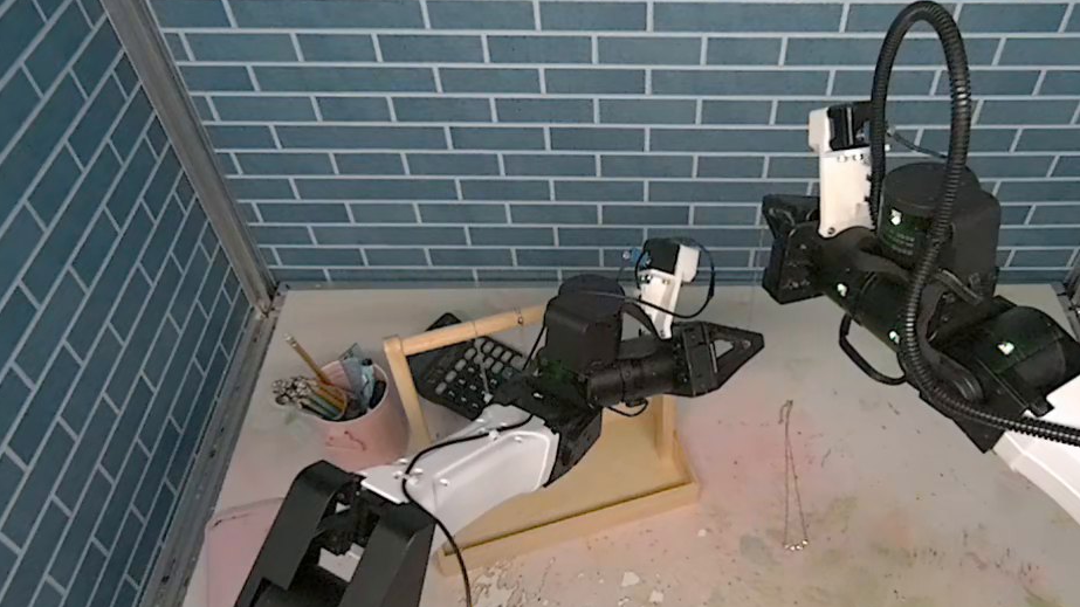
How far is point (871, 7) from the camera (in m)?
0.957
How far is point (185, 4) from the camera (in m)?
0.947
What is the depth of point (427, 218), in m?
1.187
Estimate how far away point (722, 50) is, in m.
0.985
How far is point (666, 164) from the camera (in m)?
1.109
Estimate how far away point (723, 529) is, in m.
0.995
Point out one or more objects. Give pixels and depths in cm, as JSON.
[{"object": "silver chain necklace", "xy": [795, 521], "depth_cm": 99.9}, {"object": "pink pen holder cup", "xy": [355, 411], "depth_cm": 94.4}]
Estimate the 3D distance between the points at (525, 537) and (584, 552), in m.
0.069
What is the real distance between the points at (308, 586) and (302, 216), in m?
0.772
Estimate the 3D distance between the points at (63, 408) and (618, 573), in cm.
58.1
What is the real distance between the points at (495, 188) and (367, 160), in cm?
16.3
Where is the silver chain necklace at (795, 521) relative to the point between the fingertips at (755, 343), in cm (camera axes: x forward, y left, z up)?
15.1, -6.6, -20.3
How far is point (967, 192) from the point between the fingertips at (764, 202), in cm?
22.1
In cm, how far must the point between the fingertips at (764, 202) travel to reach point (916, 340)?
23.3
